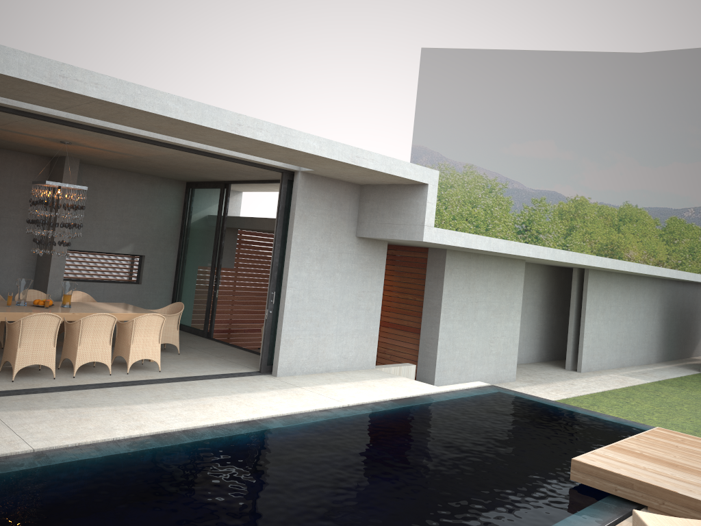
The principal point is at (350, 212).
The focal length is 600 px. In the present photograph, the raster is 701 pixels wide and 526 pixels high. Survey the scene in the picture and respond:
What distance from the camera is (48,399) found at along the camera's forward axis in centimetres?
697

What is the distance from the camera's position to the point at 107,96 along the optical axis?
5.97 metres

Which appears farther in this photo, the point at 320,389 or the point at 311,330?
the point at 311,330

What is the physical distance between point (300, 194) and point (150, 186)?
4.82m

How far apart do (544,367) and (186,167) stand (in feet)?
39.8

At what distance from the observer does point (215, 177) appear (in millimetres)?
11954

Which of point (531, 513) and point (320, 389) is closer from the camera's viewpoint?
point (531, 513)

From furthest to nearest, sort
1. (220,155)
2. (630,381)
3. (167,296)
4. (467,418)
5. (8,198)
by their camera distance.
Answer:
(630,381), (167,296), (8,198), (220,155), (467,418)

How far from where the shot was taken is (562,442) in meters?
7.46

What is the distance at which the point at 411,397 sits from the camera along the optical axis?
9050mm

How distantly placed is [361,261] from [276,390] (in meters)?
3.00

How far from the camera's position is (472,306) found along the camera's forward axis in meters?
13.3

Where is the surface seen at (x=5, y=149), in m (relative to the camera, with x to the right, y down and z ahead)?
(-6.29, -1.14, 11.01)

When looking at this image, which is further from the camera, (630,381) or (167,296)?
(630,381)

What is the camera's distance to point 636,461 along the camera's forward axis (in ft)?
20.1

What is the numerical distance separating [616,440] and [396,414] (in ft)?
9.36

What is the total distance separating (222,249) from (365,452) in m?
6.99

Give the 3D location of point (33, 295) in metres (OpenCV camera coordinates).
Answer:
(-5.30, 1.39, 10.13)

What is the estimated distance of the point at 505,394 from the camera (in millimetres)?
10049

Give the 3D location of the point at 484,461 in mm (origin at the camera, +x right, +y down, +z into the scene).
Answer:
(1419, 2639, 6413)

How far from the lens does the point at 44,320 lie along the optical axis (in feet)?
25.2

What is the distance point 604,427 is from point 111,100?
25.0ft

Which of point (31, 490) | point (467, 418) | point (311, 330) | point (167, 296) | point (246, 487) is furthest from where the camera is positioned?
point (167, 296)
